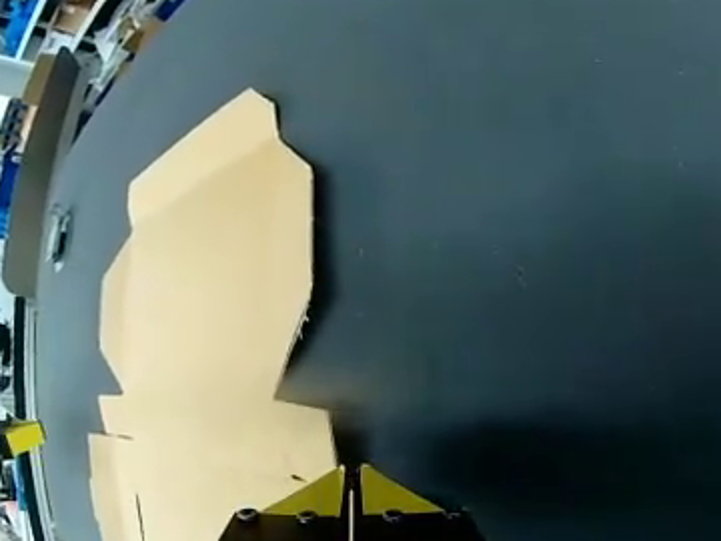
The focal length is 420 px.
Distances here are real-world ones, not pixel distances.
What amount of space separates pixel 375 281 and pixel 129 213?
0.953 feet

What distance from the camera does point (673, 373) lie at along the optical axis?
0.096 m

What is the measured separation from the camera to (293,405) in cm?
18.1

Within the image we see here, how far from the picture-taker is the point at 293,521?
0.075 m

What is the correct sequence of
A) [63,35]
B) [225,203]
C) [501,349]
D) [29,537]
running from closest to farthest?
[501,349] → [225,203] → [29,537] → [63,35]

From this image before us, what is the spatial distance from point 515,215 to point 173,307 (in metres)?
0.221

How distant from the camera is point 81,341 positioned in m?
0.399

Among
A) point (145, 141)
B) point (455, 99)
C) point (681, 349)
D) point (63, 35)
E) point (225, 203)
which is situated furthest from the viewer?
point (63, 35)

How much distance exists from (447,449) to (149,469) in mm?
245

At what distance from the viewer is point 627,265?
0.362 ft

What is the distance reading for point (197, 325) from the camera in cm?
23.9

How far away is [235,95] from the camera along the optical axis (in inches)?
10.30

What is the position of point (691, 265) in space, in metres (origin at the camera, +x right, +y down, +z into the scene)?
(0.098, -0.005, 0.097)

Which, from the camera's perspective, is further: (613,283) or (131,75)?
(131,75)

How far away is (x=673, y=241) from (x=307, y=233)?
0.148 metres

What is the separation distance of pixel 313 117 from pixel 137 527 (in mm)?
344

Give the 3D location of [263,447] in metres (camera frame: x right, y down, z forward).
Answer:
(-0.048, 0.085, 0.189)

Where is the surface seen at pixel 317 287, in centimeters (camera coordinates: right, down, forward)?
(-1.9, 0.7, 18.5)

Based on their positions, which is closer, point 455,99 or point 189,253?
point 455,99

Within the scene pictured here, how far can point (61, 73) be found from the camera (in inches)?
64.06

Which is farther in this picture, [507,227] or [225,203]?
[225,203]

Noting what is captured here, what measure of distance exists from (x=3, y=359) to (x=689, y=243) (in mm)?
1590

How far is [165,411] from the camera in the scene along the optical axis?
253 mm
